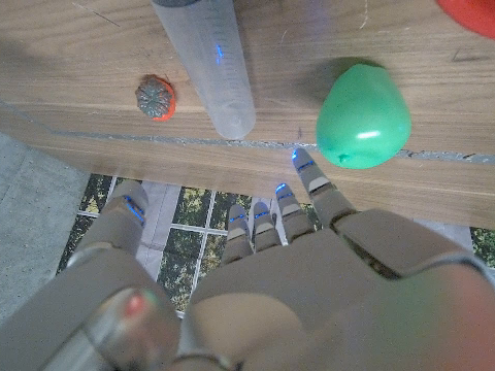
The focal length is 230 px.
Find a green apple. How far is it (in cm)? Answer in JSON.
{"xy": [363, 116], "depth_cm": 16.6}
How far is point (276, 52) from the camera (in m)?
0.20
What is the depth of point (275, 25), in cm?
17.5
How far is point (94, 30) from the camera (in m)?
0.22
